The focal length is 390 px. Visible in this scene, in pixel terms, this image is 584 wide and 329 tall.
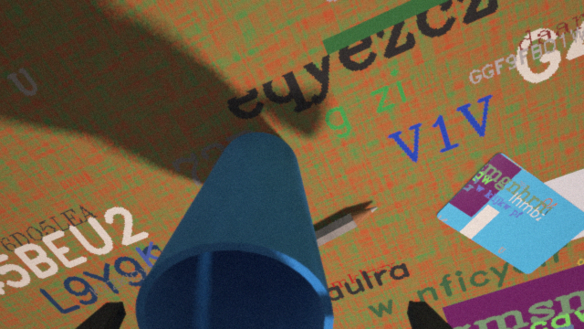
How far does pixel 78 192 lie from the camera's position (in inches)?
9.41

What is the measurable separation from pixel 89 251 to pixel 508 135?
269mm

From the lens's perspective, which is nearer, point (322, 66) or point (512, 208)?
point (322, 66)

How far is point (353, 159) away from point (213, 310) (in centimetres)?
11.4

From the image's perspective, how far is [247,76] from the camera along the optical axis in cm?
20.7

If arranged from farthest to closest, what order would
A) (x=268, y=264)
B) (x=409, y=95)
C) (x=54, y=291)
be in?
(x=54, y=291) → (x=409, y=95) → (x=268, y=264)

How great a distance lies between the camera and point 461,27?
197 millimetres

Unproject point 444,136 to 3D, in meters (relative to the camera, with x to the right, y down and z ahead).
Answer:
(0.087, -0.016, 0.223)

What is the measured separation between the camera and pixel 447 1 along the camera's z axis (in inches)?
7.53

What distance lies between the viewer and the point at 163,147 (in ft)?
0.741

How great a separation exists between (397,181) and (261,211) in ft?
0.405

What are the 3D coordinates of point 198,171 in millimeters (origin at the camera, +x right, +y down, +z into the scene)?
(-55, 4, 233)

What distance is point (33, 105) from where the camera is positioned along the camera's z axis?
0.214 meters

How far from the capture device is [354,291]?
27.5cm

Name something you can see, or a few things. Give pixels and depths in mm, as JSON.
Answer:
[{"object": "card", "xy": [513, 215], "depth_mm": 246}, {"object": "pencil", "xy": [342, 226], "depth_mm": 239}, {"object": "cup", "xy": [249, 220], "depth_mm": 130}]

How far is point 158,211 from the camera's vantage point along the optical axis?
0.245 meters

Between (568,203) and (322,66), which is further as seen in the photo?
(568,203)

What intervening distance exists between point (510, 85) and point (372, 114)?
7.4 centimetres
